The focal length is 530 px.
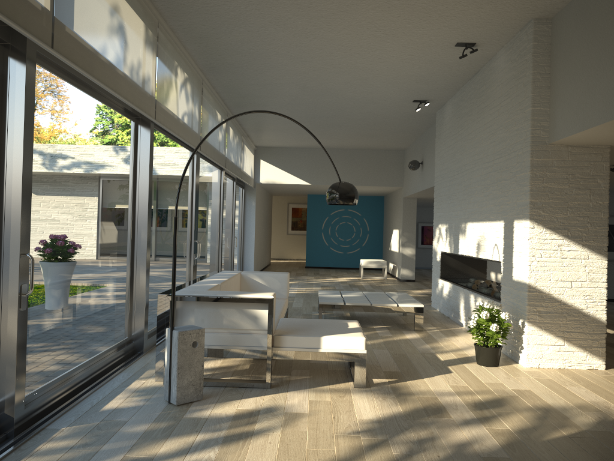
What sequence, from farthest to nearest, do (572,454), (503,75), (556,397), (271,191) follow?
(271,191) > (503,75) > (556,397) > (572,454)

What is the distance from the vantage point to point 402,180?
12358 millimetres

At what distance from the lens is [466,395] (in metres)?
3.77

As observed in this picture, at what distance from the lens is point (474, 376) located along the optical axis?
431 cm

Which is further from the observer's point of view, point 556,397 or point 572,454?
point 556,397

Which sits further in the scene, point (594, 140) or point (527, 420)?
point (594, 140)

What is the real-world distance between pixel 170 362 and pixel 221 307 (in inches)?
24.0

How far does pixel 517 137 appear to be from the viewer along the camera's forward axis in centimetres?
495

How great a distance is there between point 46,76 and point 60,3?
43 centimetres

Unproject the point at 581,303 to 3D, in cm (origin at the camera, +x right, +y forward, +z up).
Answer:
(239, 462, -69)

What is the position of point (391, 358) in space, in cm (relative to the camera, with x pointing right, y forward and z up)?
(77, 482, -122)

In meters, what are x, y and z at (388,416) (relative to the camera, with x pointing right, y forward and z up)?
(0.51, 3.31, -1.20)

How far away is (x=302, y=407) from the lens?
3.42m

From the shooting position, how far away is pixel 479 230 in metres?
6.00

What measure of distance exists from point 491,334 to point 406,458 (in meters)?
2.18

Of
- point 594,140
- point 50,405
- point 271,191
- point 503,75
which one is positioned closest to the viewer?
point 50,405

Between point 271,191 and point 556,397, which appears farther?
point 271,191

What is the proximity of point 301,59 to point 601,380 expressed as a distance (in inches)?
169

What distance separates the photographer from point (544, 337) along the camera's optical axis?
4.62 metres

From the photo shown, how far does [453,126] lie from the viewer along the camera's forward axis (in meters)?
7.32

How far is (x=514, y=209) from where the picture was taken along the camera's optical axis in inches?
196

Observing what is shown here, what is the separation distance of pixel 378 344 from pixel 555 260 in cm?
188

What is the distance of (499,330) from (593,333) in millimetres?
861
